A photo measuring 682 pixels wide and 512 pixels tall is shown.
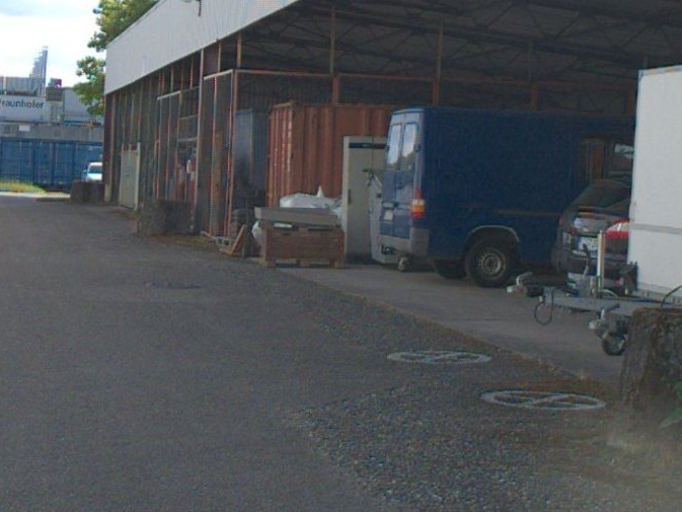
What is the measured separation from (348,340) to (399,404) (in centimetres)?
416

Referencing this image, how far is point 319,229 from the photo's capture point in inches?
1014

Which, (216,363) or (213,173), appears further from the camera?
(213,173)

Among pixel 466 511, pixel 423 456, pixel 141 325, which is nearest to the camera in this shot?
pixel 466 511

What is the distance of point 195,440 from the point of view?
925cm

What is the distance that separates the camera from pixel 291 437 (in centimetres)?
946

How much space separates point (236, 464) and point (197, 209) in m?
26.7

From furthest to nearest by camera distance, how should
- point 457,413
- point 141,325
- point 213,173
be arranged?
point 213,173 > point 141,325 > point 457,413

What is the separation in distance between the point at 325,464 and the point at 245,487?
82 centimetres

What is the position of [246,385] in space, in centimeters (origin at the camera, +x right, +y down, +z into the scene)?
(-67, 87, 1158)

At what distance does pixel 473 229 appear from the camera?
2198 cm

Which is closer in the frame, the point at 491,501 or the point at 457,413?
the point at 491,501

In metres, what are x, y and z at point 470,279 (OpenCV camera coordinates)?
(1.79, 0.30, 23.20)

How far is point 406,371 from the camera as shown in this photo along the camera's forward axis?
12.6 m

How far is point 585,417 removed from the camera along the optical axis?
10.4m

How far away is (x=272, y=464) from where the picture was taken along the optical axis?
854 centimetres

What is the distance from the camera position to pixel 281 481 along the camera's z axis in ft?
26.5

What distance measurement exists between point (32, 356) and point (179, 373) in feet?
4.76

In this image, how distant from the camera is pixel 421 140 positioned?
21904 mm

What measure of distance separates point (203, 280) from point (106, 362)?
9.04 m

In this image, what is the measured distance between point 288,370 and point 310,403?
1.58 meters

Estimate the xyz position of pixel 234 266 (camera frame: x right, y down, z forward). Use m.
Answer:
(-1.63, 0.15, 24.94)
